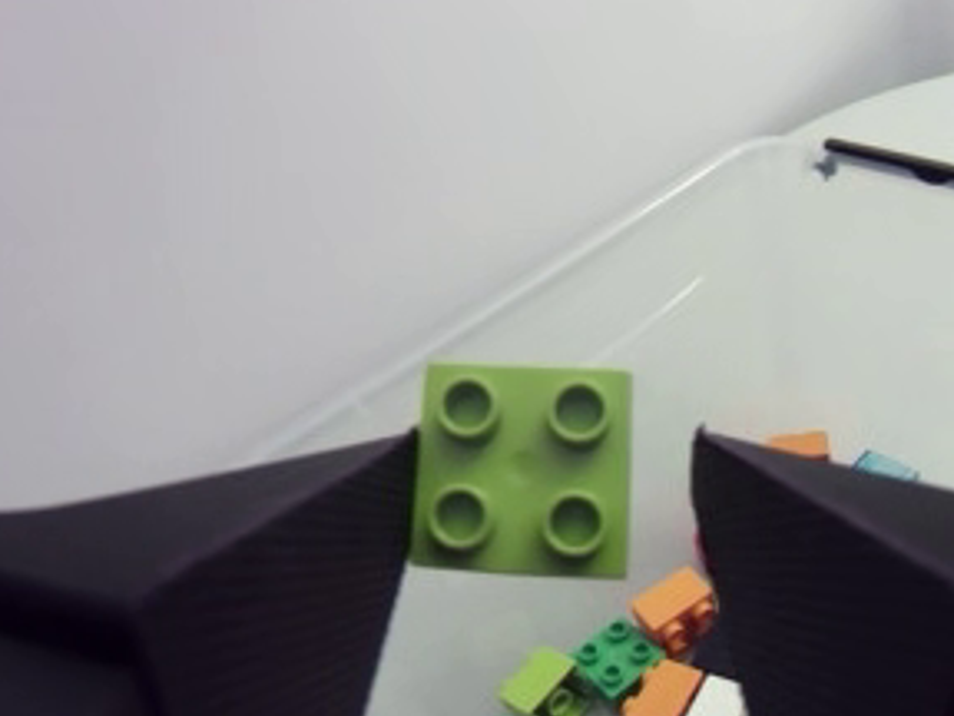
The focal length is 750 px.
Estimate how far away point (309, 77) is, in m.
0.456
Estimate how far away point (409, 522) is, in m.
0.093
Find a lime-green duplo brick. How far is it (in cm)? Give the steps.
Position in the image: (525, 472)
Opposite edges: (518, 575), (526, 370)
Apparent size = √((526 − 518)² + (575 − 370)²) = 205 px
True size ≈ 2.8 cm
Distance from the camera = focal length × true size / apparent size = 750 × 2.8 / 205 = 10.2 cm
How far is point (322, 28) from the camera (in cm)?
45.2
